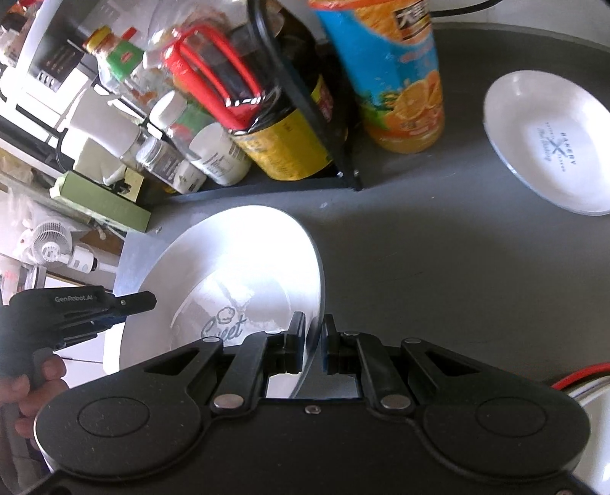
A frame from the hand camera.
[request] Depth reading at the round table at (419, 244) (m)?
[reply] About 0.230 m.
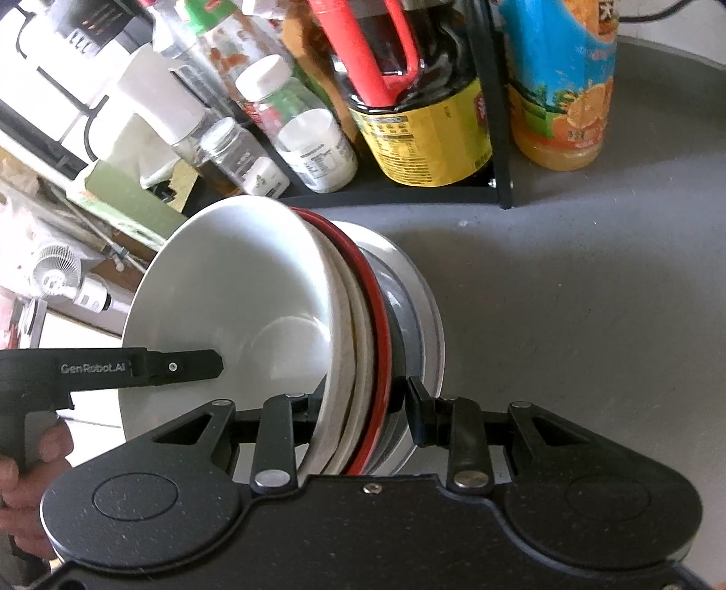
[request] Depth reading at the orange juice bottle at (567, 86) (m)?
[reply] About 0.153 m.
